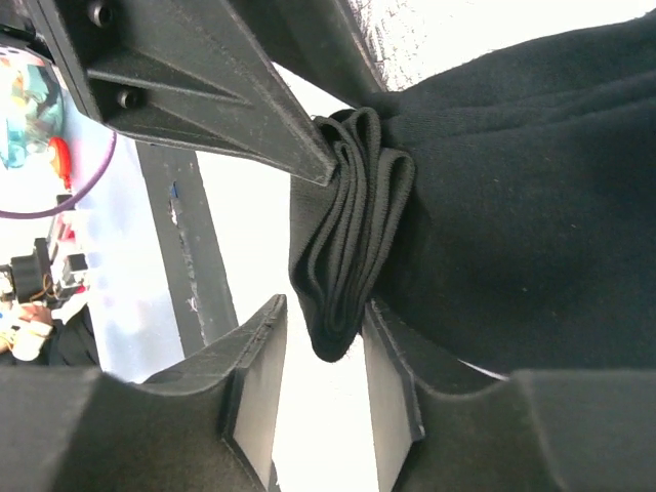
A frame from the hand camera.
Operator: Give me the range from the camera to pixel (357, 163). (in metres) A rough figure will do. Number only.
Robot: 0.13
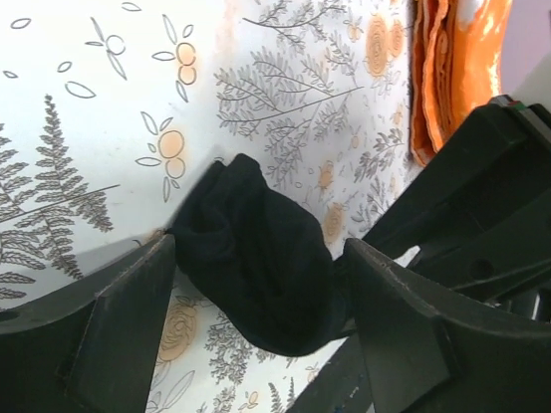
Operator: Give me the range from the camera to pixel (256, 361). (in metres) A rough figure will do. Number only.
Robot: 0.23
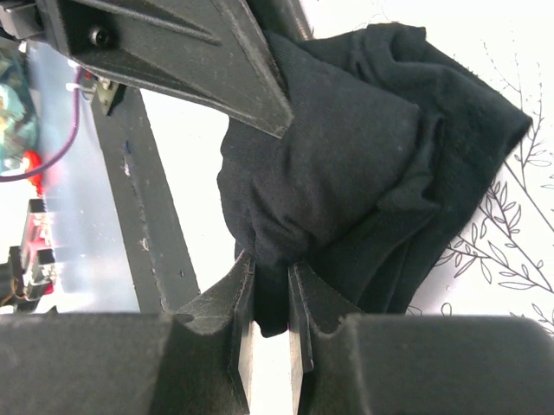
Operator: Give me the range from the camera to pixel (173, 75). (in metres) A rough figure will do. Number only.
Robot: 0.12
